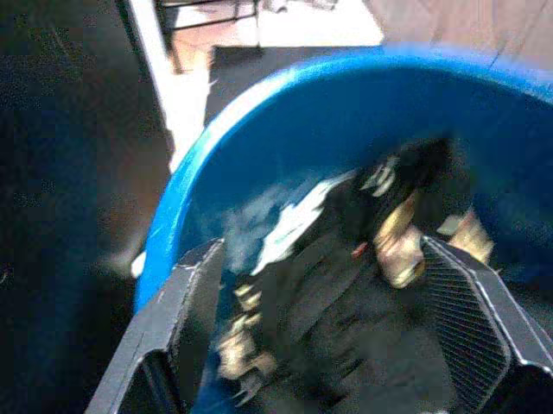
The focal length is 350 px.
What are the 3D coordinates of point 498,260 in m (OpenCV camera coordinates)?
(0.188, 0.046, 0.296)

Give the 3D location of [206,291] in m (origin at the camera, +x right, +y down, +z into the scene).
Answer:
(-0.018, 0.022, 0.091)

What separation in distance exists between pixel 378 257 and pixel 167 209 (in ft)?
0.545

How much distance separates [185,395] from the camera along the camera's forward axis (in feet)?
0.244

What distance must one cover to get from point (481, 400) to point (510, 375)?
1.2cm

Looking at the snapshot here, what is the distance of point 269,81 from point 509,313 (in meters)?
0.200

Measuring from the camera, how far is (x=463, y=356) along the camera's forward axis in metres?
0.084

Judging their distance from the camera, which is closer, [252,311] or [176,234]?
[176,234]

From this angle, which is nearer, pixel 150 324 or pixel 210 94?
pixel 150 324

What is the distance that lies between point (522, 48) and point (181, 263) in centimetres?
95.8

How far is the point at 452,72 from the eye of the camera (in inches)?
10.06

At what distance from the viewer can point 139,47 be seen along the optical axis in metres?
0.853

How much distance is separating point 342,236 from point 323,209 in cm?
3.0

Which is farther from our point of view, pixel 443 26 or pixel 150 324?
pixel 443 26

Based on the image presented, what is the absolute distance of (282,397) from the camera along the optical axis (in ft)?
0.677

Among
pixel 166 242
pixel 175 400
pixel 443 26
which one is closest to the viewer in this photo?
pixel 175 400

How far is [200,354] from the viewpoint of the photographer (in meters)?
0.083

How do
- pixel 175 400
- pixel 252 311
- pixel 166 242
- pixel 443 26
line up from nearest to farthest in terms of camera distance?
pixel 175 400
pixel 166 242
pixel 252 311
pixel 443 26

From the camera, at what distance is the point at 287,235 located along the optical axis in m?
0.290

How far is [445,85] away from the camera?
0.862ft

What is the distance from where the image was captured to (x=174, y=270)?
89 mm

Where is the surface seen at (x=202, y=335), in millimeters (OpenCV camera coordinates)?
(-18, 31, 85)

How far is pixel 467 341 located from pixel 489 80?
0.773 ft
